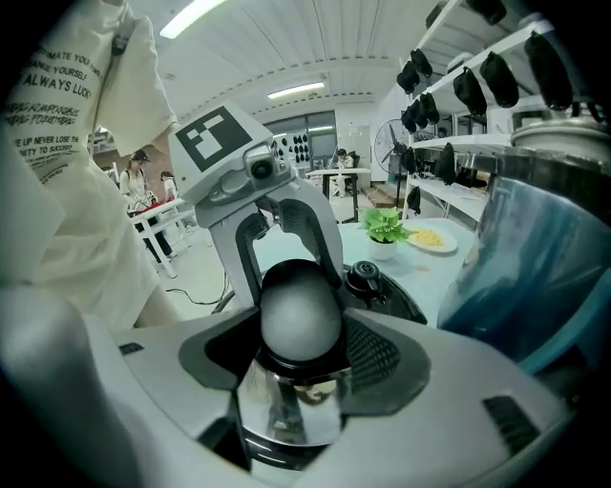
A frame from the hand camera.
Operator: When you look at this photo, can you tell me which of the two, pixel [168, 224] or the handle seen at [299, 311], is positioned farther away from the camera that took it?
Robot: pixel [168, 224]
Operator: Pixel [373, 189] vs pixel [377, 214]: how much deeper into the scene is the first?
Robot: roughly 10.6 feet
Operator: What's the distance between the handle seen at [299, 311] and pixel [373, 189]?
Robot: roughly 13.6 feet
